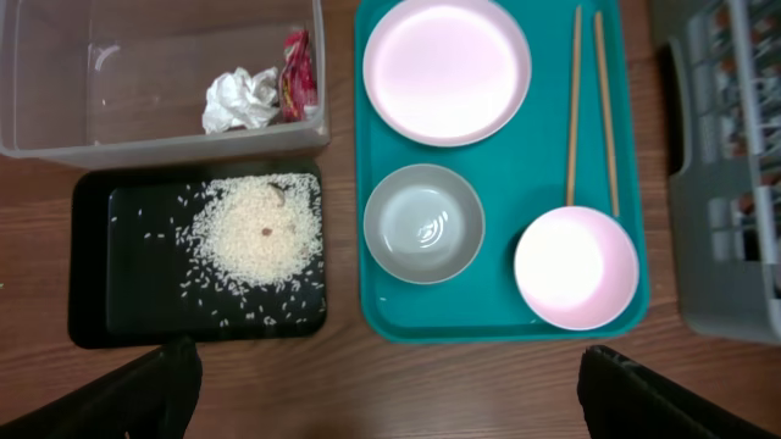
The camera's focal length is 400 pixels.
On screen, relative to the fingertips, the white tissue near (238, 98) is higher.
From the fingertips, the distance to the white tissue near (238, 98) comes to 39.7cm.
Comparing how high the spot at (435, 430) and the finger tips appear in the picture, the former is lower.
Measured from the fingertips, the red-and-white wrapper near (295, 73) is 40.8cm away.
